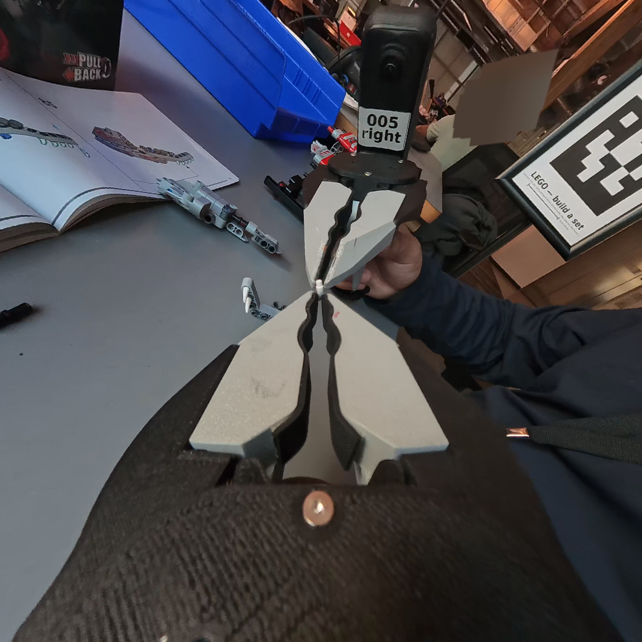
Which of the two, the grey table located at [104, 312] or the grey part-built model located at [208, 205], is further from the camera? grey part-built model
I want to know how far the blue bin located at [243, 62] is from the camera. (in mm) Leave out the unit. 340
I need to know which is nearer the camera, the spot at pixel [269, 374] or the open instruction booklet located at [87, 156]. spot at pixel [269, 374]
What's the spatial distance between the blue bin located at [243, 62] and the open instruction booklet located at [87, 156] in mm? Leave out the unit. 279
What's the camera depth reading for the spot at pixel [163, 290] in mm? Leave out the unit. 173
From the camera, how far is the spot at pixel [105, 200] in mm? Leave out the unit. 164
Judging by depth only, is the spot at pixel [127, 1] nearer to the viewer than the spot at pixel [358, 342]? no
